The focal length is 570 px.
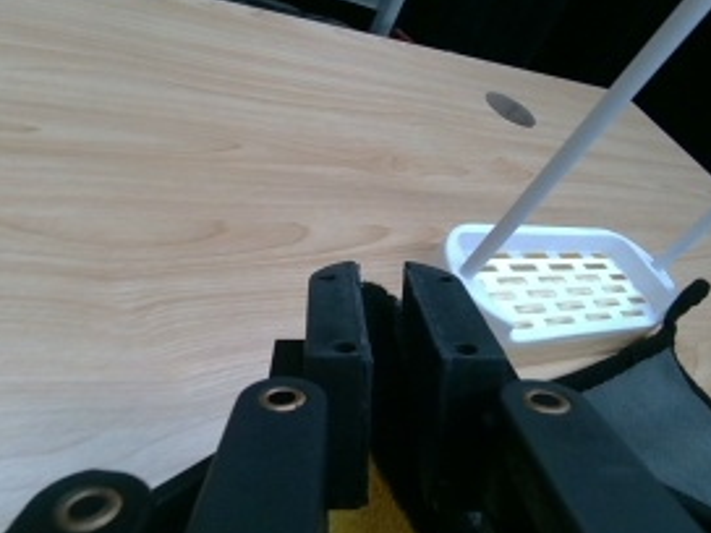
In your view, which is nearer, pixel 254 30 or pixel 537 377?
pixel 537 377

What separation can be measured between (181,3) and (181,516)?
399 mm

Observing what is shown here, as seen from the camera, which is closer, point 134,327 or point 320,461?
point 320,461

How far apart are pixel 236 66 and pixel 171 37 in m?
0.043

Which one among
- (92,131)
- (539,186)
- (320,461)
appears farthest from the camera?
(92,131)

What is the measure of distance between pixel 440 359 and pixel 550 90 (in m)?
0.569

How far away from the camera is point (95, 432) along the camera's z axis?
172 millimetres

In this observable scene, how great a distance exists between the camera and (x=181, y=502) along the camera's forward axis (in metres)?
0.063

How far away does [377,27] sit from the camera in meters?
1.764

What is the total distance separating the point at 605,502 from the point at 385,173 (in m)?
0.303

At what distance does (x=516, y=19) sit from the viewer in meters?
2.424

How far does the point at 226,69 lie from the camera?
353 millimetres

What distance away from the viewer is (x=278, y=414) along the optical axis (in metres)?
0.067

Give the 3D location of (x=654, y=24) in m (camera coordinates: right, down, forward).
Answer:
(0.680, -0.551, 1.338)

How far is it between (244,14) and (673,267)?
1.187ft

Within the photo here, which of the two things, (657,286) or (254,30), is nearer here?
(657,286)

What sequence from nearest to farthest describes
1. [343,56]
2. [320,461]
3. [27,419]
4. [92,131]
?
[320,461] < [27,419] < [92,131] < [343,56]

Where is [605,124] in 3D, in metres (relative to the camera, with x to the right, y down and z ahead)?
(0.087, -0.050, 0.205)

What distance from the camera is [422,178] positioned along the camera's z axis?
14.16 inches

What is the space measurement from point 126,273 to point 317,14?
207.0 centimetres

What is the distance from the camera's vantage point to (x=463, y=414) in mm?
78

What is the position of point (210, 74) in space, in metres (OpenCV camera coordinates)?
(-0.088, -0.116, 0.340)

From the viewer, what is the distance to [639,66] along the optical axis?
0.192m
